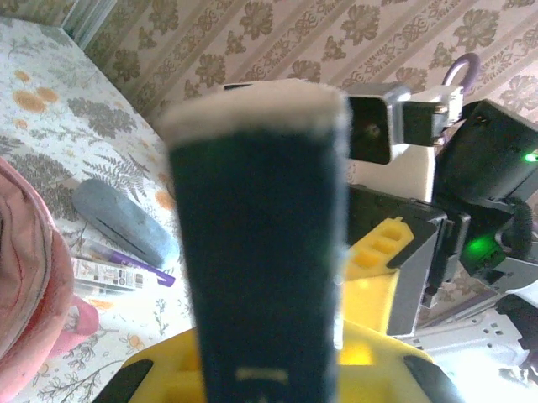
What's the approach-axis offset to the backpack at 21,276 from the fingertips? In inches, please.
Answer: About 5.1 inches, forward only.
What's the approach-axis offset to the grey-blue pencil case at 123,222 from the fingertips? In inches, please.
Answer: About 11.6 inches, forward only.
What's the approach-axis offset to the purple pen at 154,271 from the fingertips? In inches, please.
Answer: About 11.1 inches, forward only.
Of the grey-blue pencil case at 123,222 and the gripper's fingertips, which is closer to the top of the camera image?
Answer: The grey-blue pencil case at 123,222 is closer to the top edge than the gripper's fingertips.
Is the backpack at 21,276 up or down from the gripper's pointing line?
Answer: In the end effector's frame, the vertical direction toward the backpack at 21,276 is down.
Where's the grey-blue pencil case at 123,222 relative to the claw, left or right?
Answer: The answer is left.
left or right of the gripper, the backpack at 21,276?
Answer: Left, I think.
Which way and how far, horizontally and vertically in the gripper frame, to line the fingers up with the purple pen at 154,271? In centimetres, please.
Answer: The alignment correction needed for the purple pen at 154,271 in the tool frame is 16.0 centimetres to the left and 20.2 centimetres down.
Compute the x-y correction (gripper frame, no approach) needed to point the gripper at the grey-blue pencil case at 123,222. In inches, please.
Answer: You'd move 7.6 inches to the left and 5.3 inches down.
